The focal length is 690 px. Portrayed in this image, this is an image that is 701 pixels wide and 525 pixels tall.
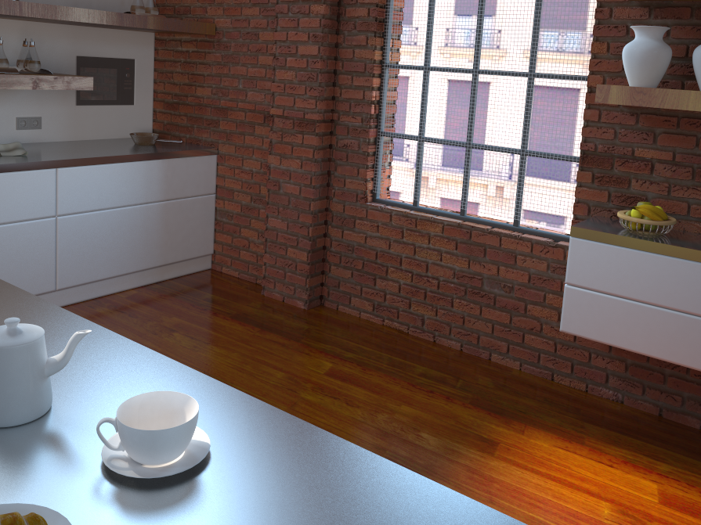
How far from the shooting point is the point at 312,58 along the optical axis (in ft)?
12.8

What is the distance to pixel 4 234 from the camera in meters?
3.68

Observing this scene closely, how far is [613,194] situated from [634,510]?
1.33 metres

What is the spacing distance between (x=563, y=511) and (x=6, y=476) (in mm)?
2042

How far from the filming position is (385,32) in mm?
3810

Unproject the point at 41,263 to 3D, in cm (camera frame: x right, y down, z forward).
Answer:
(-172, 0, 389)

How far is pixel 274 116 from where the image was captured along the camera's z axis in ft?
13.7

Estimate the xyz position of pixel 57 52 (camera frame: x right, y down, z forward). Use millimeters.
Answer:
(-1908, -1358, 4365)

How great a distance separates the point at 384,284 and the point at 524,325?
861mm

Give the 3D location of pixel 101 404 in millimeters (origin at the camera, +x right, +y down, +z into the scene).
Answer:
(-415, 233, 1202)

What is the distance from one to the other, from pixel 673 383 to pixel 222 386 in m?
2.55

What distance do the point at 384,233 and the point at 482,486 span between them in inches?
66.1

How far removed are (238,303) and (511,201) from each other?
3.78 meters

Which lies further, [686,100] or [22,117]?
[22,117]

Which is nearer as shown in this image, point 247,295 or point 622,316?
point 622,316

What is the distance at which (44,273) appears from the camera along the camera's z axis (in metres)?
3.92

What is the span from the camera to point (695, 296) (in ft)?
8.93

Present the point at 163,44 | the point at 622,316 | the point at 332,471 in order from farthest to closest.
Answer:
the point at 163,44 → the point at 622,316 → the point at 332,471

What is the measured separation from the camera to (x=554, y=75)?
328 centimetres

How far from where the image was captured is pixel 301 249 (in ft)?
13.9

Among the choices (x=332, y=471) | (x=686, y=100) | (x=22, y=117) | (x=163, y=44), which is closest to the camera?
(x=332, y=471)

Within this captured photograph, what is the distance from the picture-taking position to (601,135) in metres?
3.13

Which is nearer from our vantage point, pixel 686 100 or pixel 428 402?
pixel 686 100
